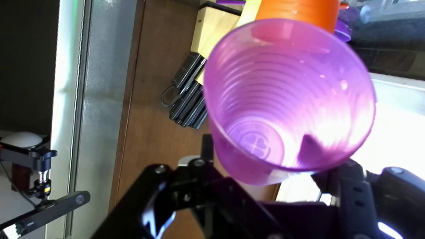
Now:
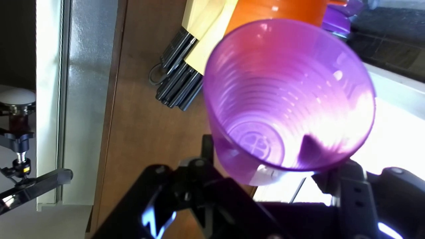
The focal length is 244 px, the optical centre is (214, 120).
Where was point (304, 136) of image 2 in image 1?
moved
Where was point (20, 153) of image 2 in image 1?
[42, 172]
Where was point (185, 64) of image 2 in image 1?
[197, 84]
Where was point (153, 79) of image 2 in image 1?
[166, 101]
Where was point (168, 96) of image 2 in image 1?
[182, 115]
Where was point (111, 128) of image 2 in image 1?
[124, 154]
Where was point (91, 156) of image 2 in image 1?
[103, 185]
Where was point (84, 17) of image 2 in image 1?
[100, 48]
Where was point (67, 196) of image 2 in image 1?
[76, 230]
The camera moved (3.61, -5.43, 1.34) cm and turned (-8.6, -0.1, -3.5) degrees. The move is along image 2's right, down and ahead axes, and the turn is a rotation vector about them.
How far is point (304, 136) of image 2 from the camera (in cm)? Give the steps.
Match in image 1: it moved, so can't triangulate
Depth ≈ 17.2 cm
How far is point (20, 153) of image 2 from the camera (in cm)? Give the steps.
Match in image 1: (42, 172)
Lens distortion: small
Corrected for the turn = (42, 172) rotated by (8.6, 0.1, 3.5) degrees = (44, 124)
Shift in y = 124 − 153 = -29 px
Pixels from centre = 124 − 120 = 4 px
Depth = (focal length × move down − pixels from centre × move ahead) ÷ shift = (244 × (-5.43) − 4 × 1.34) ÷ (-29) = (-1324.92 − 5.36) ÷ (-29) = -1330.28 ÷ (-29) = 45.9 cm
